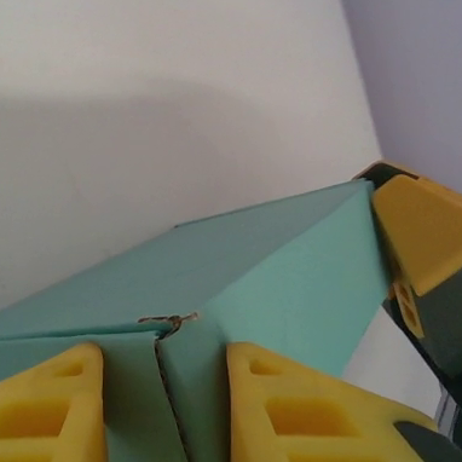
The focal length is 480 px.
What's the left-right, up-down, front-back correction to get the jaws on the paper box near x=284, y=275?
2.6 centimeters to the right / 0.5 centimeters up / 2.4 centimeters forward
